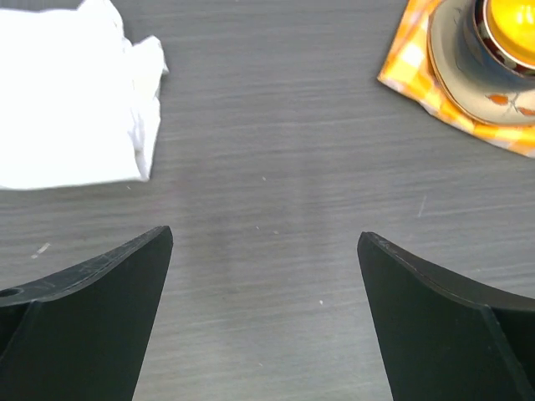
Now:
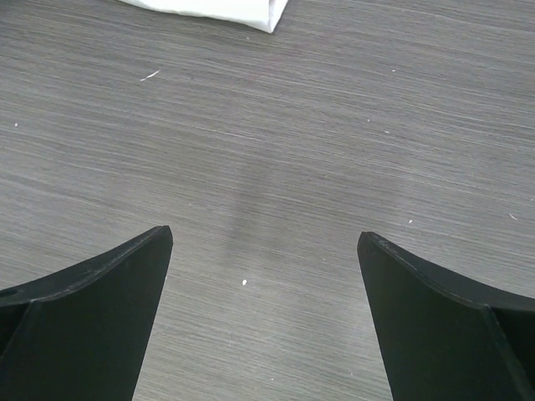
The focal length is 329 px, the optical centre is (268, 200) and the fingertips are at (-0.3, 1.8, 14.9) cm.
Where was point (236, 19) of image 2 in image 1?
[111, 181]
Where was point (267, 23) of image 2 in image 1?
[141, 175]
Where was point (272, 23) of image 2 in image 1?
[147, 170]
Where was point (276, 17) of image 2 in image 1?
[148, 163]
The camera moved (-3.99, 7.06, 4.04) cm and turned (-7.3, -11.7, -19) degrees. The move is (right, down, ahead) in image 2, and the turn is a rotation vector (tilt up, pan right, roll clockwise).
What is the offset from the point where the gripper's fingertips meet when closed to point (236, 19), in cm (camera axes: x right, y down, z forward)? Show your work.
Same point in image 1: (111, 181)
Lens distortion: small
Without the rotation = (111, 181) rotated by (7.3, 11.7, 19) degrees = (204, 104)
Shift in y = 104 - 19 = 85 px
Pixels from centre = 104 - 200 = -96 px
Depth = (focal length × move down - pixels from centre × move ahead) / shift = (329 × 7.06 - (-96) × 4.04) / 85 = (2322.74 - (-387.84)) / 85 = 2710.58 / 85 = 31.9 cm
Right of the camera ≈ -3.1 cm
Down from the camera ≈ -17.7 cm
From the fingertips = (right, down, depth) - fingertips = (-3.1, -17.7, 31.9) - (-0.3, 1.8, 14.9) = (-2.8, -19.5, 17.0) cm
Would closing now pinch that exact spot? no
